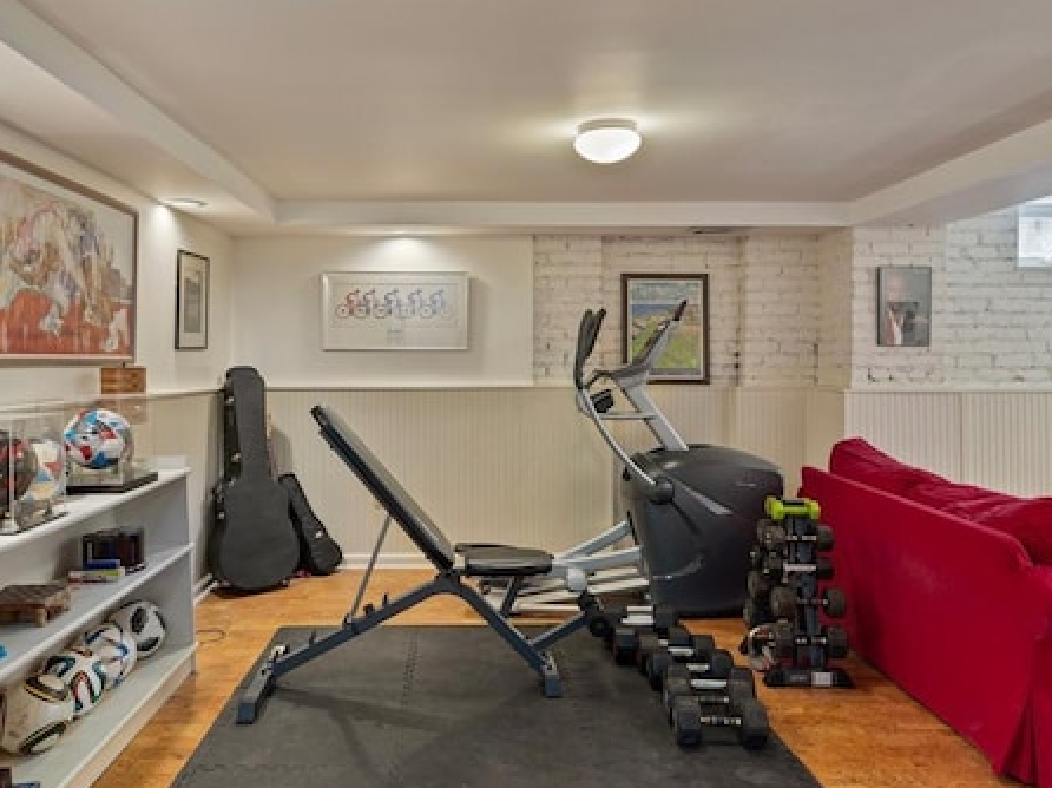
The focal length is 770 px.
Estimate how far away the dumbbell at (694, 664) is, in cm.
309.2
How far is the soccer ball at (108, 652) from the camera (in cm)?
278.5
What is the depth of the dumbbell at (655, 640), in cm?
331.8
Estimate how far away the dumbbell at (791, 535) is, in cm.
314.6
